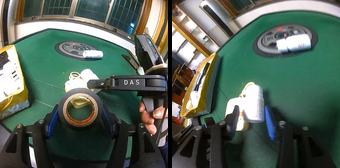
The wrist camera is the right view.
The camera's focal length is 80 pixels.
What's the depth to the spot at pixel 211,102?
around 20.1 cm
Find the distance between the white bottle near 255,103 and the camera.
around 11.2 cm
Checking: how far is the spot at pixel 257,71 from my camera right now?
around 17.9 cm
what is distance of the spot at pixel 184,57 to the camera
around 122.8 cm
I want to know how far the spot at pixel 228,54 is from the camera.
around 31.1 cm
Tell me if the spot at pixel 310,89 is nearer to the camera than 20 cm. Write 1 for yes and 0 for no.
1
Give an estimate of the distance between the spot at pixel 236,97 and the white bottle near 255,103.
around 6.9 cm
